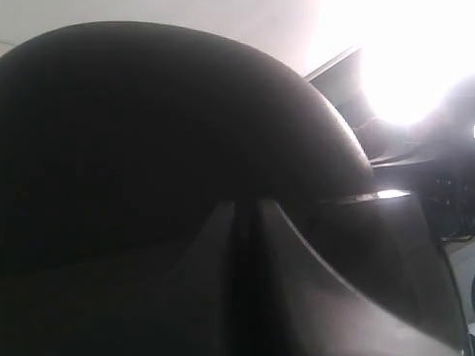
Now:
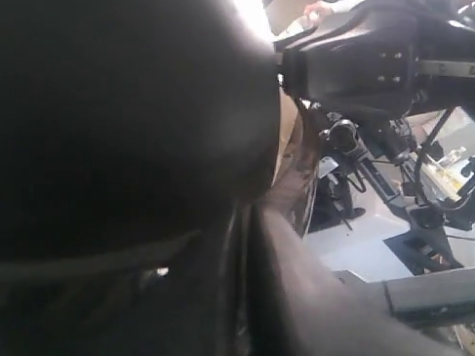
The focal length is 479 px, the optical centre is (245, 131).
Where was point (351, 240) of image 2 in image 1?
out of view
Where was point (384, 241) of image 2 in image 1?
out of view
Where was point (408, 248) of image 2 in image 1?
out of view
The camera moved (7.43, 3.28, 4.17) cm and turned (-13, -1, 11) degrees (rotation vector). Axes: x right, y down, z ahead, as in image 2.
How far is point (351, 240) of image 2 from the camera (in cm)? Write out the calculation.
In image 1: out of view, so can't triangulate
Estimated depth ≈ 145.9 cm
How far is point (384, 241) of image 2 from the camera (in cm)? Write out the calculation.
In image 1: out of view, so can't triangulate
Estimated depth ≈ 142.1 cm
